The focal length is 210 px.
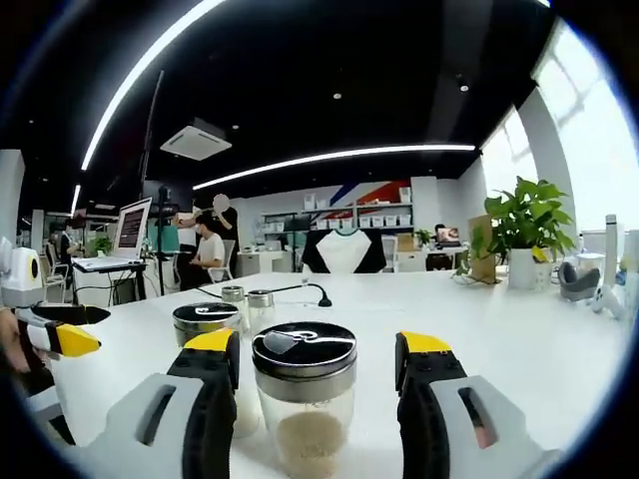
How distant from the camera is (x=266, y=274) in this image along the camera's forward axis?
45.87 inches

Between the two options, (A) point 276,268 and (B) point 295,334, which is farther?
(A) point 276,268

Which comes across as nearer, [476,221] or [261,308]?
[261,308]

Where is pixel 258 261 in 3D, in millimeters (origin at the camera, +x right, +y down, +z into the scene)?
(-984, 378, 3405)

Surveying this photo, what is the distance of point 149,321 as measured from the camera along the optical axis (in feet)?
1.112

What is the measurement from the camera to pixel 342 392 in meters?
0.082

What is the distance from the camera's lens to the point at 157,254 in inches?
59.94

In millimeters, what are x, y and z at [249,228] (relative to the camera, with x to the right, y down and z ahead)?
(-1962, -322, 5859)

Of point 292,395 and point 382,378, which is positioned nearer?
point 292,395

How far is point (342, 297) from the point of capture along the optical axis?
2.043 ft

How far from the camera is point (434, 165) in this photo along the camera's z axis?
4.258 metres

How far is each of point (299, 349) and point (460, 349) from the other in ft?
0.959

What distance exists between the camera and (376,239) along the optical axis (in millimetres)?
1143

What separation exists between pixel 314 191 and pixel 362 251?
463.9 cm

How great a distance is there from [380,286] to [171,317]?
0.687 metres

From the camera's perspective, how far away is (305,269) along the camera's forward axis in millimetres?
1206

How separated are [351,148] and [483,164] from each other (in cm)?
262.8
